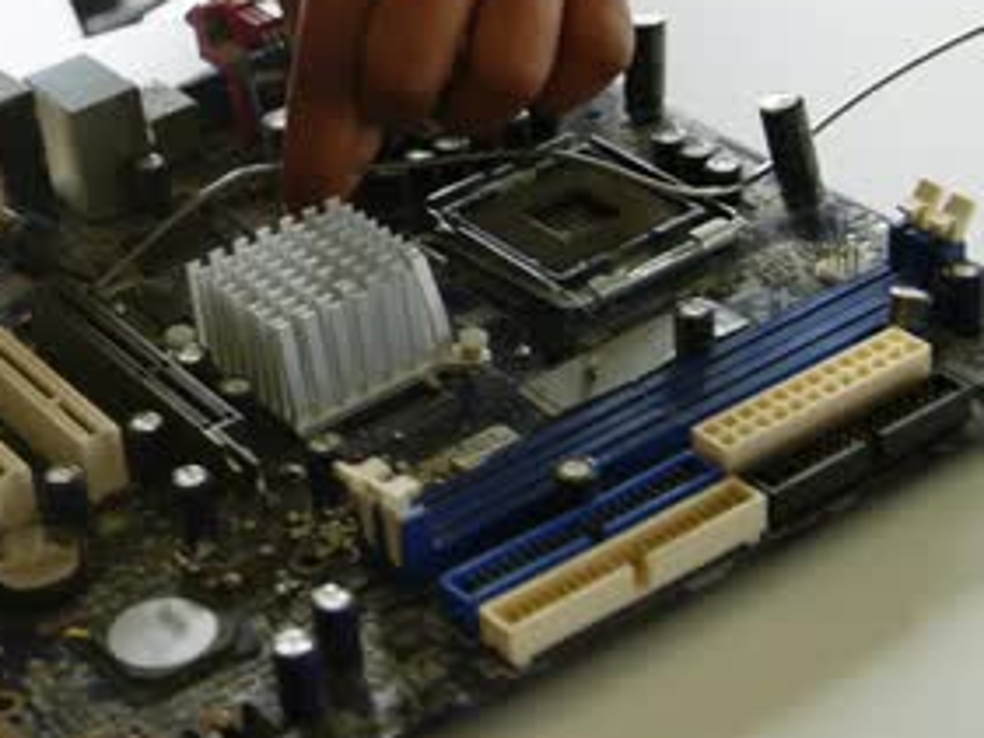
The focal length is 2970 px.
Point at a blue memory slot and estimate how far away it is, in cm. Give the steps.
Position in the image: (635, 424)
Opposite edges: (404, 550), (891, 281)
Span in pixels = sqrt((891 - 404)^2 + (550 - 281)^2) = 556 px
Real span: about 12.2 cm
Depth = focal length * real span / span in pixels = 2970 * 12.2 / 556 = 65.2 cm
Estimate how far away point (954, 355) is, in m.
0.66
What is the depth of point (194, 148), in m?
0.77
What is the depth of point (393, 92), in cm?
72.1
